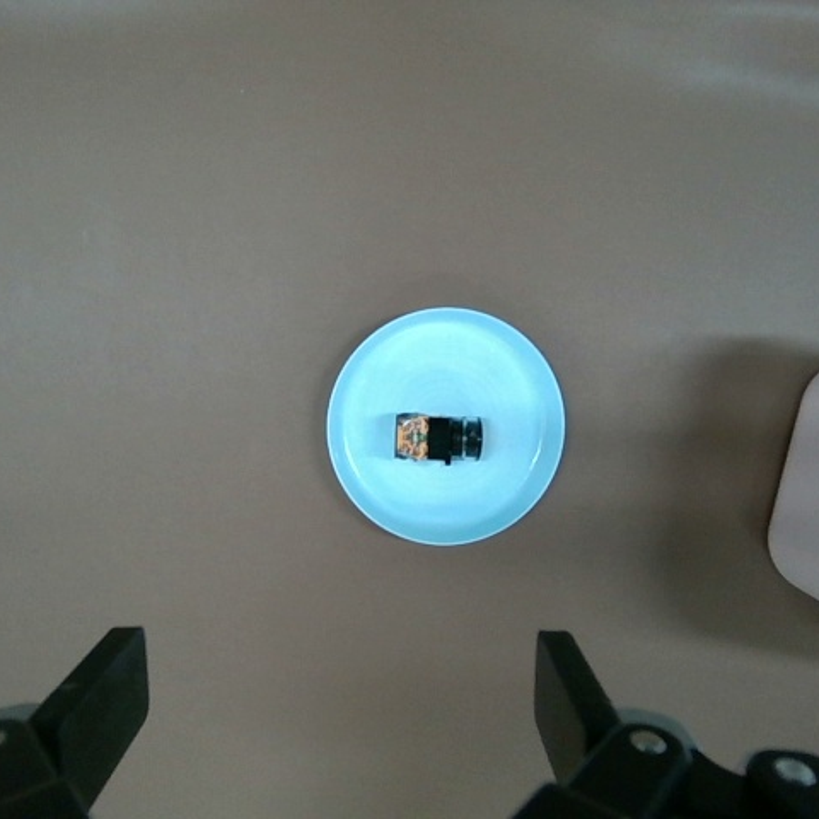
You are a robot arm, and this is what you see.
Q1. What distance is the blue plate near (454, 362) from the camera at? I need it in m. Number only.
A1. 0.526

Q2. Do you know how wide the blue plate near (454, 362) is? I need it in m. Number only.
A2. 0.185

